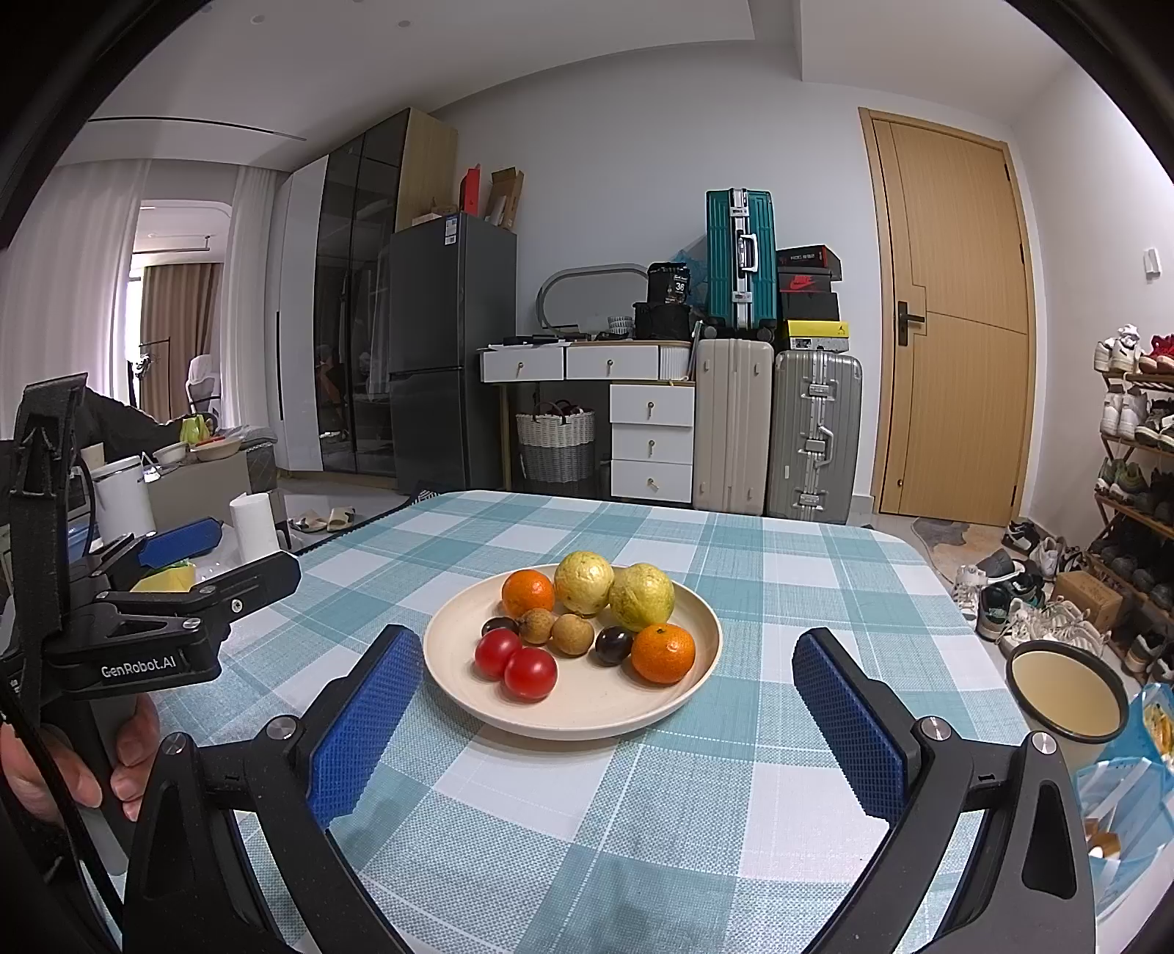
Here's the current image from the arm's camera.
> Hey, how wide's the orange at (662, 650)?
38 millimetres
> If I'm looking through this camera, how far away is the orange at (662, 650)?
255 millimetres
